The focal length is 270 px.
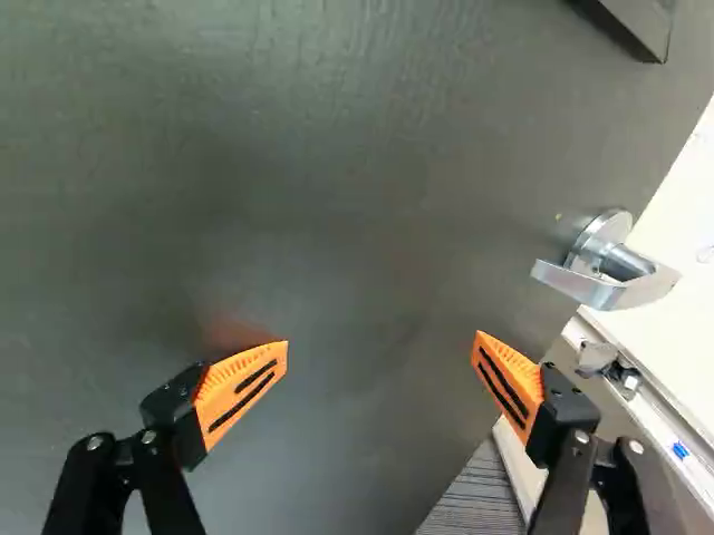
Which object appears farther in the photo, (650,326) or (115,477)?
(650,326)

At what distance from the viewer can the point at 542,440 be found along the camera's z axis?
112mm

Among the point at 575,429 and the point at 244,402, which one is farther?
the point at 244,402

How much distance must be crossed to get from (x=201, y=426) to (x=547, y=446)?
0.15 m

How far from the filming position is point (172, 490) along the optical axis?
0.272 feet

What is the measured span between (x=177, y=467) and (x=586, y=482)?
140mm

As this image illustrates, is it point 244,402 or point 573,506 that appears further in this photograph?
point 244,402

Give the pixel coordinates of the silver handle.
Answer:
[613,269]

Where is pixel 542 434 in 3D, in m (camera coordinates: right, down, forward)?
(0.075, 0.066, 0.112)

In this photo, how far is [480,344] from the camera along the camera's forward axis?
0.566 ft

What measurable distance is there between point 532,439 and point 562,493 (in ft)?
0.12

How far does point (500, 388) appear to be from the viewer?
14.6 cm

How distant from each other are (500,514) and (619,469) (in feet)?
3.82

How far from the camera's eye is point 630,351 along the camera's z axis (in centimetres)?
62.1

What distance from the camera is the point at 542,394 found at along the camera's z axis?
0.12 meters

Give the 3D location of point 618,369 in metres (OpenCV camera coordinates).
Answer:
(0.604, 0.213, 0.621)

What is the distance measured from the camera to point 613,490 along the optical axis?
0.324 feet

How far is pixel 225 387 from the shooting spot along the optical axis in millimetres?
129
